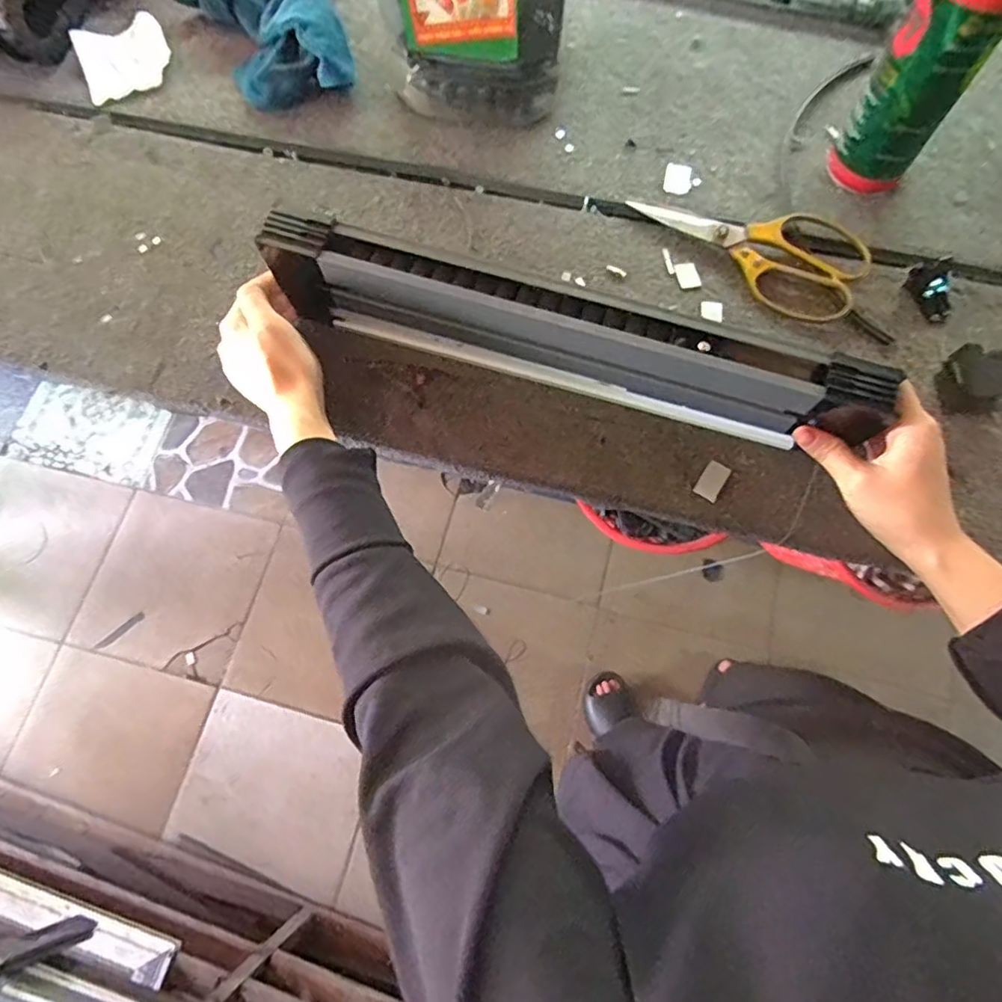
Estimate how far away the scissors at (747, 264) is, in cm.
49.6
